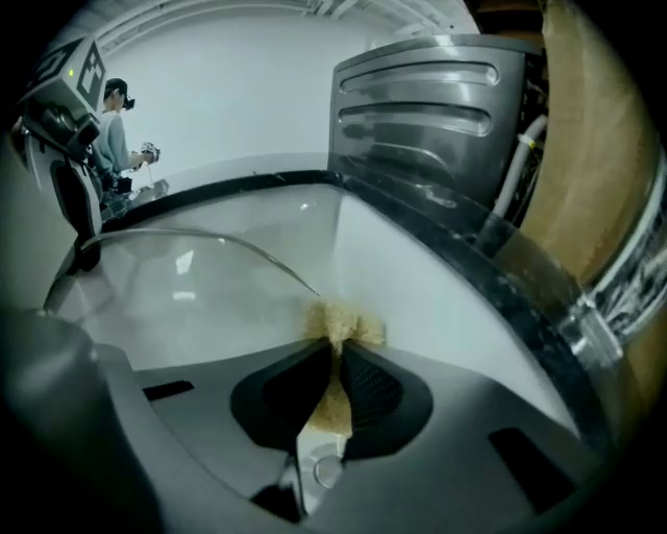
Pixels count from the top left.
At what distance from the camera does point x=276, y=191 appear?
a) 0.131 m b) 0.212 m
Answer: a) 0.131 m
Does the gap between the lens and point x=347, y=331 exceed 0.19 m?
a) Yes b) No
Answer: b) No
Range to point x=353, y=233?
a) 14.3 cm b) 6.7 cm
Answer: a) 14.3 cm
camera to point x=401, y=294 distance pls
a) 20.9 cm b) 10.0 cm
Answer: b) 10.0 cm
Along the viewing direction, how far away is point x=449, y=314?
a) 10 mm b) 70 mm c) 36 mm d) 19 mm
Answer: b) 70 mm
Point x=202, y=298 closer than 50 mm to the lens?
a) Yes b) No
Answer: b) No
